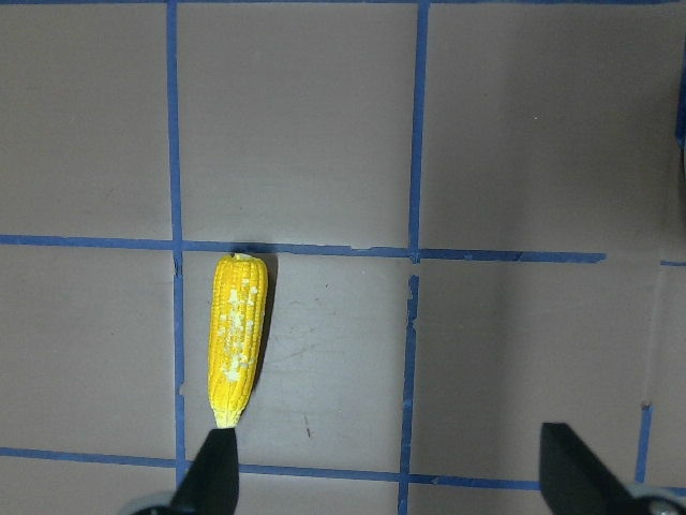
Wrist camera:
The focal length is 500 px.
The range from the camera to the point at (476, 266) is 0.496 m.
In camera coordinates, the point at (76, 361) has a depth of 0.535 m.
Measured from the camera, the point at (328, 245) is 0.502 m away.
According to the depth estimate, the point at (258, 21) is 0.475 m from the camera.
